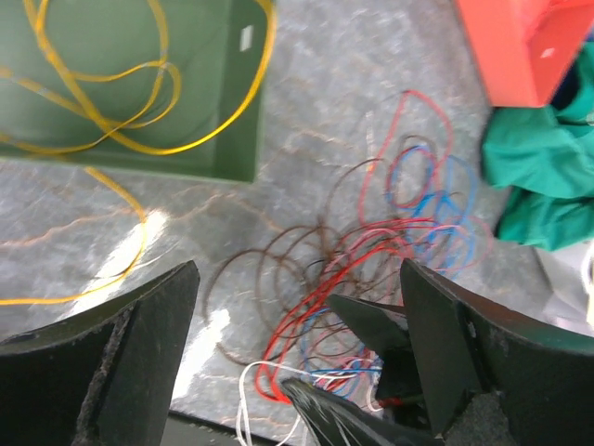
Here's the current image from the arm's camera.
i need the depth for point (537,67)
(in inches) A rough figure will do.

18 inches.

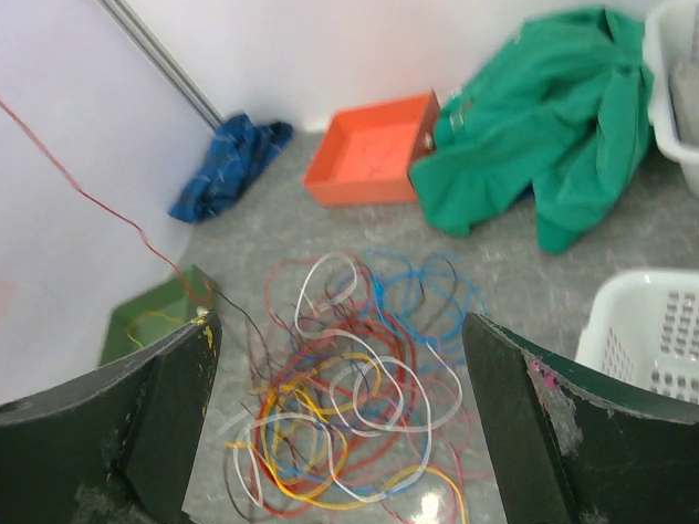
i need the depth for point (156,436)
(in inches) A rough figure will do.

4 inches.

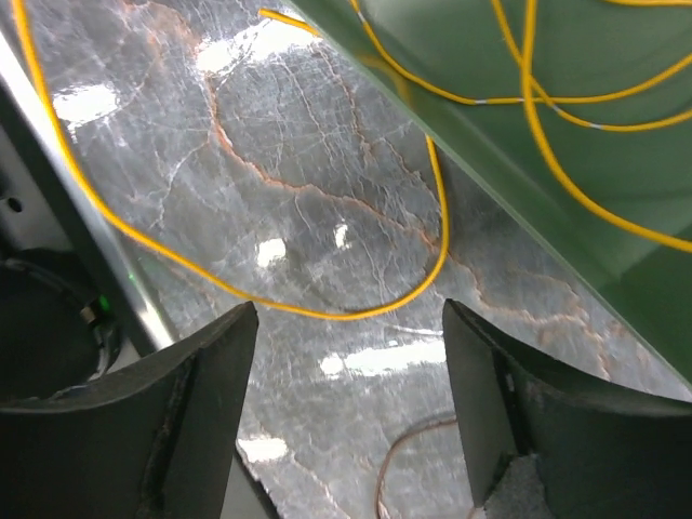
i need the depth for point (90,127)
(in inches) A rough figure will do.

6 inches.

